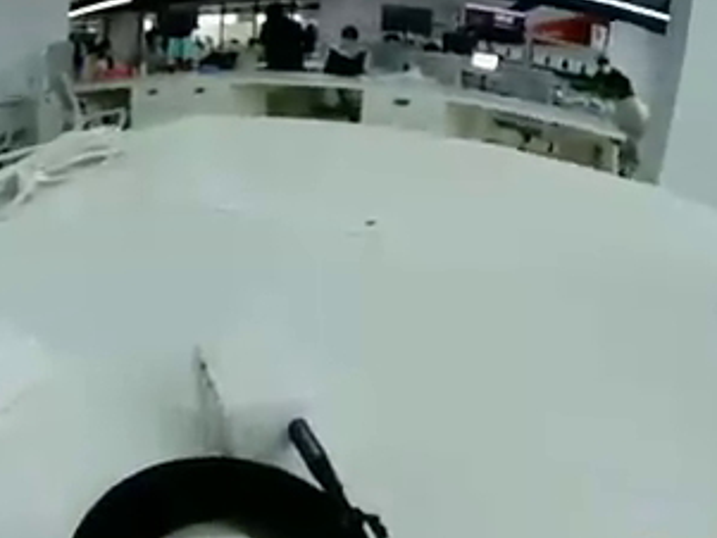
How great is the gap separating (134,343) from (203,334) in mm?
39

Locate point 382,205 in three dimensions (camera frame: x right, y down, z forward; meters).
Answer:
(0.022, -0.061, 0.484)

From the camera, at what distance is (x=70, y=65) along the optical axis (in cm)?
316.8

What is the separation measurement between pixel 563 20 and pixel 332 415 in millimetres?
5400

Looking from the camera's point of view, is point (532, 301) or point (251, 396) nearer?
point (251, 396)

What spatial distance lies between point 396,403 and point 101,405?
13.6 cm

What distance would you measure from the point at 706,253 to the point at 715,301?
155 millimetres

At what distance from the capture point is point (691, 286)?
385 mm

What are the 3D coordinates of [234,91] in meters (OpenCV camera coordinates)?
(-0.694, -1.014, 2.664)

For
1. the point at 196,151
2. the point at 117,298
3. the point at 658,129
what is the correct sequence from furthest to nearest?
the point at 658,129, the point at 196,151, the point at 117,298

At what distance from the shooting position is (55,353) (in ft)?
0.78

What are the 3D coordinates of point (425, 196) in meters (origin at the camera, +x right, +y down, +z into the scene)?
(0.069, -0.078, 0.528)

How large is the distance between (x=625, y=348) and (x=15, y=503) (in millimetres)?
329

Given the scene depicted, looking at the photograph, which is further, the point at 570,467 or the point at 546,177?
the point at 546,177

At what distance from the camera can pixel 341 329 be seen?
273mm

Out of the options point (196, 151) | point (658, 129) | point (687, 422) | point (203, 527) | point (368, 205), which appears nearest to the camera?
point (203, 527)

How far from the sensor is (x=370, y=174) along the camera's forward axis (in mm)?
598

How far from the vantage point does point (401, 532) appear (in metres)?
0.15

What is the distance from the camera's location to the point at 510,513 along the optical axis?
0.533 feet

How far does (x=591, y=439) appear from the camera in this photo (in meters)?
0.20

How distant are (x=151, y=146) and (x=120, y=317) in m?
0.58

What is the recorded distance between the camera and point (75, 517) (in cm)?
14.6

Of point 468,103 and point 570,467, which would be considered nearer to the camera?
point 570,467
